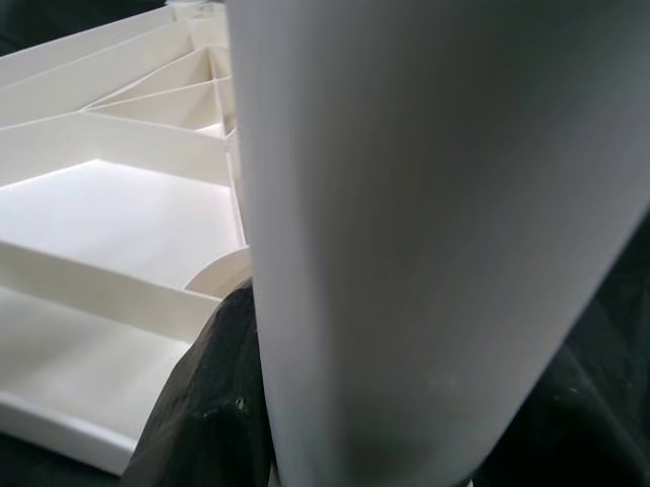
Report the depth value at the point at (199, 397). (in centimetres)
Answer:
5.7cm
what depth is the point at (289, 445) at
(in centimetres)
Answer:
6.1cm
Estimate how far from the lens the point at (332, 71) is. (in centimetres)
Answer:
4.7cm
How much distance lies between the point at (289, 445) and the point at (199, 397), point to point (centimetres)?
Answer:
1.6cm
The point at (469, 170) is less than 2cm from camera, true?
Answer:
No
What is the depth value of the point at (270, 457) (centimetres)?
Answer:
6.3cm
